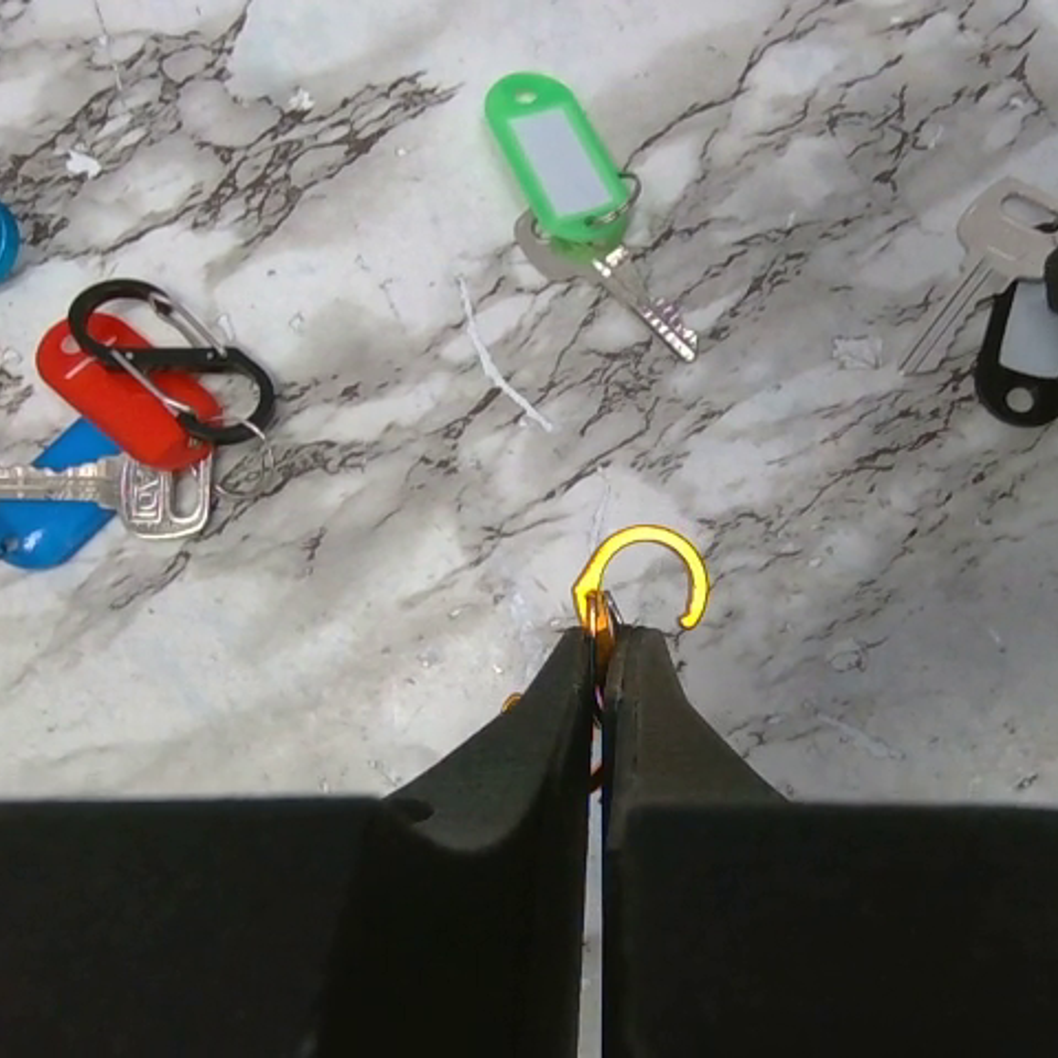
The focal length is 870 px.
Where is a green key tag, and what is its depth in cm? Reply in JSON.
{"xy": [567, 175], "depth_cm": 19.7}
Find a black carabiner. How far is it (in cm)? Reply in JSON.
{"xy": [210, 358], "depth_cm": 19.6}
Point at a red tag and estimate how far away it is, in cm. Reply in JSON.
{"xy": [106, 395], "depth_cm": 19.1}
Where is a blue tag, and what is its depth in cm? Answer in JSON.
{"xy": [34, 534], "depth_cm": 19.4}
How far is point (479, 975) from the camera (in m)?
0.051
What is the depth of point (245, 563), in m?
0.195
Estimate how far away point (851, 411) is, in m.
0.195
